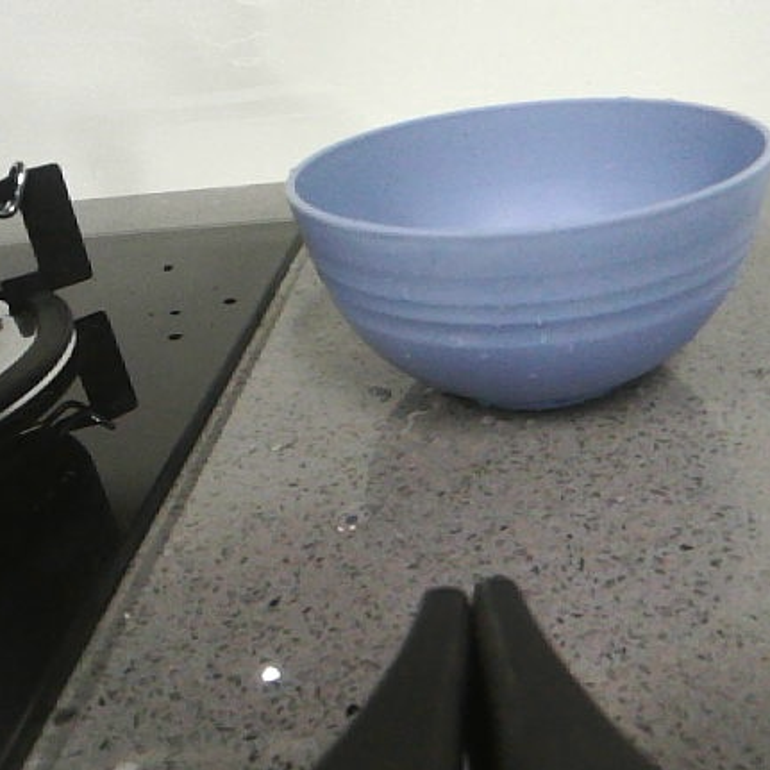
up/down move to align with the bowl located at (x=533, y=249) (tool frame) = Up 3.3 cm.
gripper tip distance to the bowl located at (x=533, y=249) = 12.1 cm.
